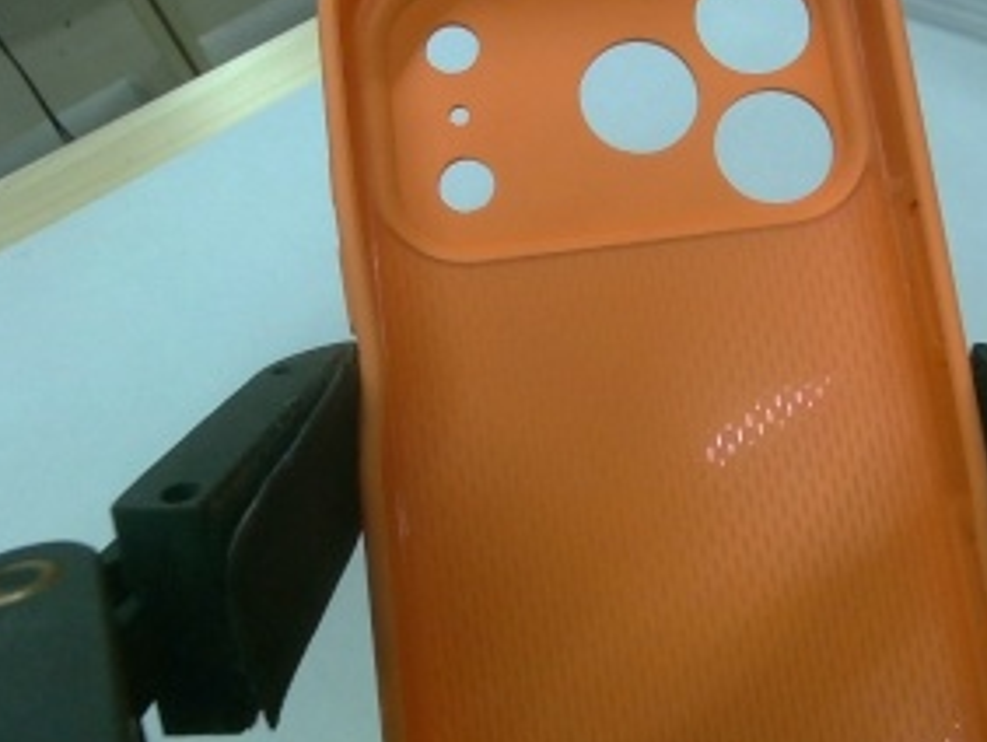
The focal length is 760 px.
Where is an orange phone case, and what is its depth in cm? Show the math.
Pixel: (684, 551)
Edge pixels: (364, 368), (953, 314)
Apparent size = √((953 − 364)² + (368 − 314)²) = 591 px
True size ≈ 6.8 cm
Depth = focal length × true size / apparent size = 760 × 6.8 / 591 = 8.7 cm
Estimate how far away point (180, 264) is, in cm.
28.2
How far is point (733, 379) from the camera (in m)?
0.092
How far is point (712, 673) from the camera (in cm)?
8.7
